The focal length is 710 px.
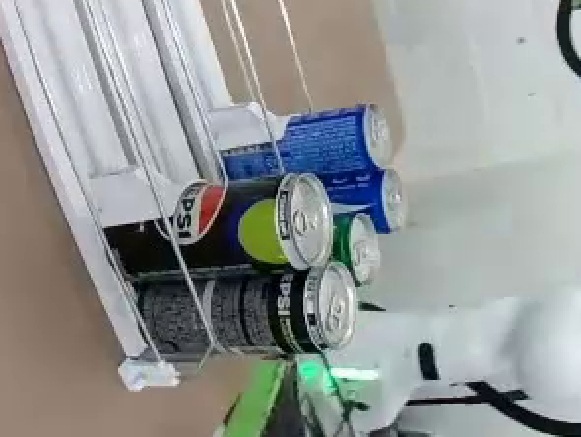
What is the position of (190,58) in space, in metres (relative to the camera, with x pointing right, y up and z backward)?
(-0.082, 0.126, -0.558)

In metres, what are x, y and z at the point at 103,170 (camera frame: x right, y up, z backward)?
(-0.122, 0.029, -0.454)

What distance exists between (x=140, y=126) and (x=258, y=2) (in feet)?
0.817

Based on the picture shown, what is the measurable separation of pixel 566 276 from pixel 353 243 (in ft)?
5.483

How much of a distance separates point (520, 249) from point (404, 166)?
1.375 feet

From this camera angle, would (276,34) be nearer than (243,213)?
No

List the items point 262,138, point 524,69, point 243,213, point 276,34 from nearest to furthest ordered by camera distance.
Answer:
point 243,213
point 262,138
point 276,34
point 524,69

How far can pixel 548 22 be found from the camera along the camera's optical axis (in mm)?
1708

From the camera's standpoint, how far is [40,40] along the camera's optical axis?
41.2 cm

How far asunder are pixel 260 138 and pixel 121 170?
0.462 ft

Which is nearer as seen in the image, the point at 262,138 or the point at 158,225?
the point at 158,225

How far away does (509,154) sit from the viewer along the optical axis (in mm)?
1905

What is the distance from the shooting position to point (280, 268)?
0.402m

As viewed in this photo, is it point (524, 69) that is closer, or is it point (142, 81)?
point (142, 81)

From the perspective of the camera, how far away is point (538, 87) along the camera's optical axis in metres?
1.791

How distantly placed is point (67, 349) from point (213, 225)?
12.4cm

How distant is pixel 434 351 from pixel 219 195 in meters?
0.621

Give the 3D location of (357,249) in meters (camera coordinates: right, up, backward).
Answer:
(0.044, -0.021, -0.476)

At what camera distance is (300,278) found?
41.1cm

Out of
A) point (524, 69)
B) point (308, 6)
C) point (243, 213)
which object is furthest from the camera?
point (524, 69)

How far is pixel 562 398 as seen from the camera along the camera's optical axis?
83.2 centimetres

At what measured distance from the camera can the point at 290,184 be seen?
39.4 cm

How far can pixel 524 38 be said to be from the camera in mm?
1754
